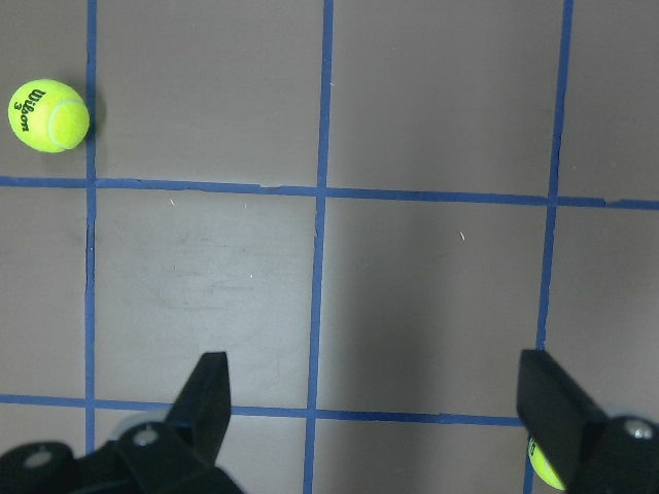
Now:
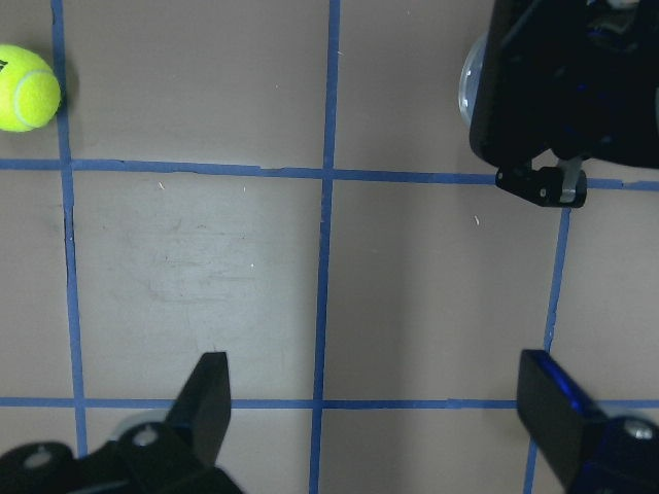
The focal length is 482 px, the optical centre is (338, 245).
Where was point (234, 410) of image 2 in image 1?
[232, 415]
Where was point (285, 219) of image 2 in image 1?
[282, 233]
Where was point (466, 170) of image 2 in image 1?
[452, 188]
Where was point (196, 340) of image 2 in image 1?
[198, 346]
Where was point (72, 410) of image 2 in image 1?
[83, 410]
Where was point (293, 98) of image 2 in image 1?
[291, 124]
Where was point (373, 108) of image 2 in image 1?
[362, 133]
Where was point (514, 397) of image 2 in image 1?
[507, 414]
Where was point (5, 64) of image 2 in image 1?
[44, 94]
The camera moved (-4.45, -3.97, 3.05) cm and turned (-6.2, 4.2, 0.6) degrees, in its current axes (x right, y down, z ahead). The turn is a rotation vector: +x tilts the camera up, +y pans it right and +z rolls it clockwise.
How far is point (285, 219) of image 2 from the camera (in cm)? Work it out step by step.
Same point in image 1: (282, 233)
Lens distortion: small
Without the rotation = (282, 233) rotated by (6.2, -4.2, -0.6) degrees = (245, 181)
Parallax in x = 245 - 285 = -40 px
Pixels from centre = 245 - 338 = -93 px
Depth = (focal length * move right - pixels from centre * move ahead) / parallax = (482 * (-4.45) - (-93) * 3.05) / (-40) = (-2144.9 - (-283.65)) / (-40) = -1861.25 / (-40) = 46.5 cm
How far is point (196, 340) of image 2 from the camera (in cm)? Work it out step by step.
Same point in image 1: (198, 346)
Lens distortion: small
Without the rotation = (198, 346) rotated by (6.2, -4.2, -0.6) degrees = (162, 296)
Parallax in y = 296 - 340 = -44 px
Pixels from centre = 296 - 245 = 51 px
Depth = (focal length * move down - pixels from centre * move ahead) / parallax = (482 * (-3.97) - 51 * 3.05) / (-44) = (-1913.54 - 155.55) / (-44) = -2069.09 / (-44) = 47.0 cm
